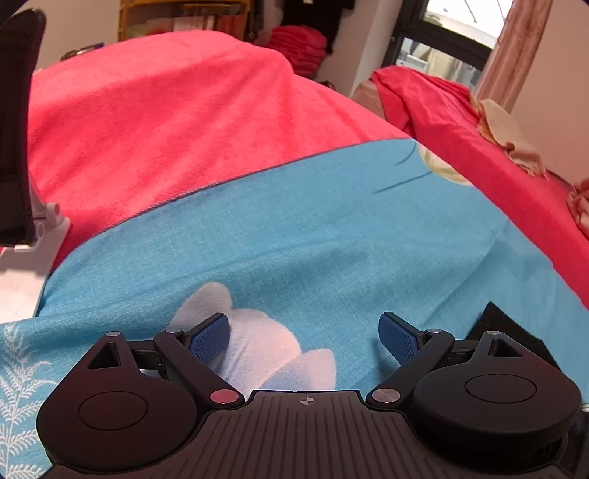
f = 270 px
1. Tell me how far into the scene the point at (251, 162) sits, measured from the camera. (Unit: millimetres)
~259 mm
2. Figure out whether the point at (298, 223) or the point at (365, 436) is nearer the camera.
The point at (365, 436)
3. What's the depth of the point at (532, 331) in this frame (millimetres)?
~195 mm
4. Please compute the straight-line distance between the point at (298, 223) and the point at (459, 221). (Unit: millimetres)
~189 mm
